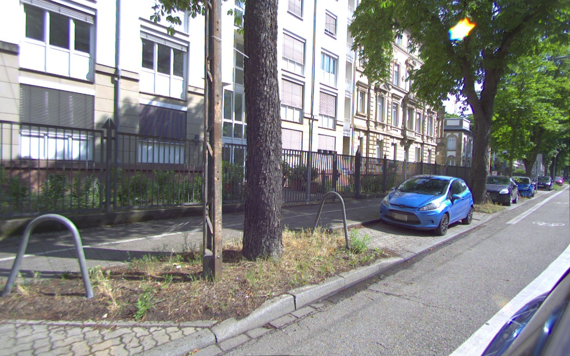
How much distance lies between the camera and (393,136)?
2870cm

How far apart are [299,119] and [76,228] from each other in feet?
50.3

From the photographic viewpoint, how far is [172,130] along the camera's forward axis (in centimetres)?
1359

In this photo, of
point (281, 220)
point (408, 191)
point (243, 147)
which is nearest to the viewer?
point (281, 220)

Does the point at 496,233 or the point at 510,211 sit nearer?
the point at 496,233

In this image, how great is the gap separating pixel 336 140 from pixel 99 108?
15.7 meters

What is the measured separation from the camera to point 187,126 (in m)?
14.0

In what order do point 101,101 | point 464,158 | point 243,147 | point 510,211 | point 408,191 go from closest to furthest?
point 408,191
point 101,101
point 510,211
point 243,147
point 464,158

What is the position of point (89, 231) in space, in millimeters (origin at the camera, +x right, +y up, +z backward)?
(-3840, -1090, -5897)

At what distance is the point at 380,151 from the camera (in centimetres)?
2733

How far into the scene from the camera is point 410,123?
3164cm

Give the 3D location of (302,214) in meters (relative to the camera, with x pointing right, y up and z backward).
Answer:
(0.62, -1.12, -8.53)

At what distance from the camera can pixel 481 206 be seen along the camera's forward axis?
1173 centimetres

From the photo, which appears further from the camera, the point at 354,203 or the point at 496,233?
the point at 354,203

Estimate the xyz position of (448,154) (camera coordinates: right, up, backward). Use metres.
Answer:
(25.87, 3.02, -45.58)

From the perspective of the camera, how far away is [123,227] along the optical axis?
622 centimetres

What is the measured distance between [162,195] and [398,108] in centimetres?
2739

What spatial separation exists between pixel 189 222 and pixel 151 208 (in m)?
1.98

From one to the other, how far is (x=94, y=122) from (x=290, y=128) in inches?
428

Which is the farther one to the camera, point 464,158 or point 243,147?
point 464,158

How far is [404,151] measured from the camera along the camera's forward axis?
100 feet

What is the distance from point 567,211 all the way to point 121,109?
757 inches

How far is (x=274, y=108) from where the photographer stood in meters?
4.20
